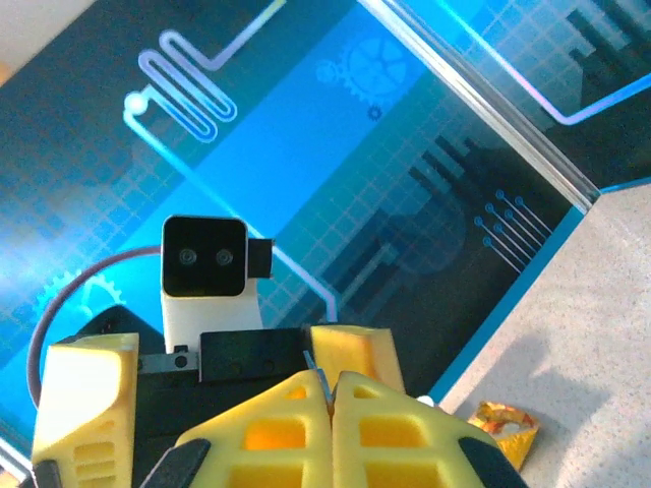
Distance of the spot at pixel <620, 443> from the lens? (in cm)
38.4 centimeters
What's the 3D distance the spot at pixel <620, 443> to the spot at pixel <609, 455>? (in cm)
1.6 centimeters
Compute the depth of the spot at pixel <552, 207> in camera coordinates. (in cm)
82.0 centimeters
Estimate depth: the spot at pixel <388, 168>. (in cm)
77.8 centimeters
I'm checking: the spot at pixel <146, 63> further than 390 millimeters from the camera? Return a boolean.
True
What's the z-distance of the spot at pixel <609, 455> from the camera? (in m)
0.383 meters
